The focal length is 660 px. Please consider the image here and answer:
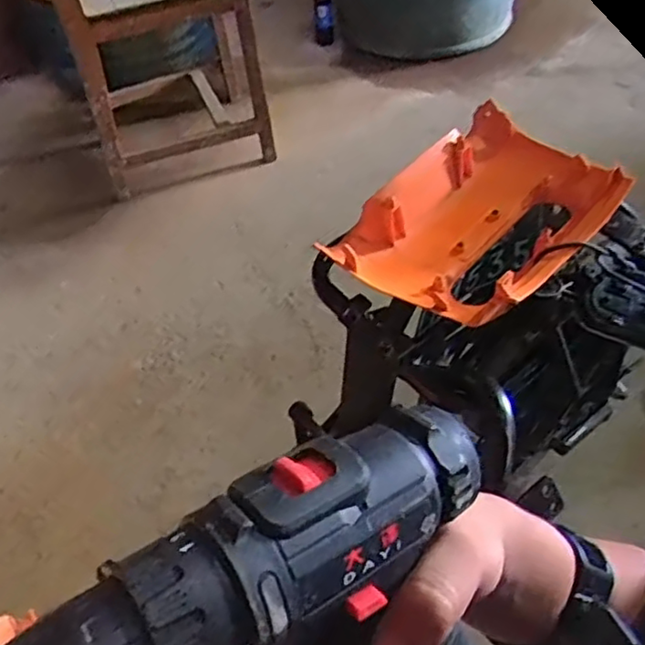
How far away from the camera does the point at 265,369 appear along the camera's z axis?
1342 millimetres

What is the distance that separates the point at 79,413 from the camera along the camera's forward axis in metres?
1.284

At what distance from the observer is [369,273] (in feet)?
1.866

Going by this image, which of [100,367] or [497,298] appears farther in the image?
[100,367]

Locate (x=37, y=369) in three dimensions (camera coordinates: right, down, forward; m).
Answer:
(-0.595, 0.097, 1.395)

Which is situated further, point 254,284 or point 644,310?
point 254,284

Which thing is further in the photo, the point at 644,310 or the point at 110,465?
the point at 110,465

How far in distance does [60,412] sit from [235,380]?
1.112 feet

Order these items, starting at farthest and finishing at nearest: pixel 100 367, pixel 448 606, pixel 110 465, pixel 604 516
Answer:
1. pixel 100 367
2. pixel 110 465
3. pixel 604 516
4. pixel 448 606

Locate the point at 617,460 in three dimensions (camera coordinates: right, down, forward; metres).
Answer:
(0.479, 0.224, 1.076)

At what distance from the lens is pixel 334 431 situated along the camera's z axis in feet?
2.725

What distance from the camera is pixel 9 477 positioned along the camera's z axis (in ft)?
3.966

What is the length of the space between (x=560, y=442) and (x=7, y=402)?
102.3 cm

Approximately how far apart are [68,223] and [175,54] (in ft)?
1.998

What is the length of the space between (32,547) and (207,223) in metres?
0.831

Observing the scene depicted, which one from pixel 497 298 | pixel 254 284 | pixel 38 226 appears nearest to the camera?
pixel 497 298

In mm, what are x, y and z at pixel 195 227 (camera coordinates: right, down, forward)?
(-311, -232, 1628)

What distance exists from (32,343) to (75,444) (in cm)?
33.3

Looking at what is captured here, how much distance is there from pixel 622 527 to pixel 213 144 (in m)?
1.321

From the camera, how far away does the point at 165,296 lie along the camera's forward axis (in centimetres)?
153.4

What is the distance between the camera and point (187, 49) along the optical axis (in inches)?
75.35

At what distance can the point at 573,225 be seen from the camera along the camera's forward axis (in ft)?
1.888

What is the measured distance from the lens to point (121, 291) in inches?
62.04
